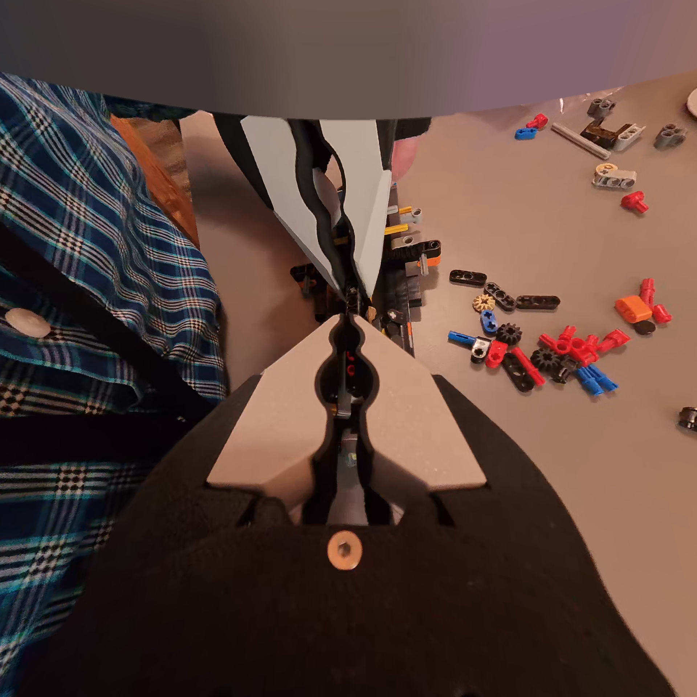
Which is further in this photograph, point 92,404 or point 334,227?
point 334,227

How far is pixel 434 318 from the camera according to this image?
191 millimetres

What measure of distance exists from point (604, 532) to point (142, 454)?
0.21 meters

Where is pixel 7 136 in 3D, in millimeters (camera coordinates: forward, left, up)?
(101, 118, 74)

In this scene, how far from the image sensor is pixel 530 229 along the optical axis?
20.5 centimetres

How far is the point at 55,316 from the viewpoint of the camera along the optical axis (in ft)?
0.34

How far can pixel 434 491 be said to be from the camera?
0.206 feet

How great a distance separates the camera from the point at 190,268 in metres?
0.20

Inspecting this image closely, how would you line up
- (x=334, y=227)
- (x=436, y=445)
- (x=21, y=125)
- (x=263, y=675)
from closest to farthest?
(x=263, y=675)
(x=436, y=445)
(x=21, y=125)
(x=334, y=227)

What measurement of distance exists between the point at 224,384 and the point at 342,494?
0.334 ft

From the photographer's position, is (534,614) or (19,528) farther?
(19,528)

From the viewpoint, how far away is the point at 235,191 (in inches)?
11.78

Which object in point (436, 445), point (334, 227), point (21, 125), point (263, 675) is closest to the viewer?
point (263, 675)

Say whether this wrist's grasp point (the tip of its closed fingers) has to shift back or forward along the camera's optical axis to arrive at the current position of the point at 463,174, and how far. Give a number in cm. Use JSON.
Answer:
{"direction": "forward", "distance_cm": 9.0}

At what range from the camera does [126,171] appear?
0.540 ft

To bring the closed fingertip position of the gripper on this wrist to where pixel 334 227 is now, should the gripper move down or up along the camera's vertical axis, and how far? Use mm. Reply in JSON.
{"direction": "up", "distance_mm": 67}

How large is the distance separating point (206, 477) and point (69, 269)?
4.07 inches

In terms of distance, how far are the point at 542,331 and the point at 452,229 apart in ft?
0.33

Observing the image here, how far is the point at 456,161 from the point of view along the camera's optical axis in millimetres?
251

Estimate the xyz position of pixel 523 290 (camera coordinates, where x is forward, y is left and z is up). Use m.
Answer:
(0.186, -0.111, 0.037)

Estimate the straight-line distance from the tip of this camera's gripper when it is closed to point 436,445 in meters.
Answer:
0.09

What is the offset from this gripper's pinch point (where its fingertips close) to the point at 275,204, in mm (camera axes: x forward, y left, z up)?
(1, 39, 61)

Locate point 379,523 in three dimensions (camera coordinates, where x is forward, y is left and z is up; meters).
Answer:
(0.148, -0.016, -0.088)

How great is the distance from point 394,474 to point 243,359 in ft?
0.54

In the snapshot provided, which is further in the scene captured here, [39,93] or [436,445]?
[39,93]

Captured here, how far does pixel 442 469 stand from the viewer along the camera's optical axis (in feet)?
0.22

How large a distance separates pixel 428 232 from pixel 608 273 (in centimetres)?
11.6
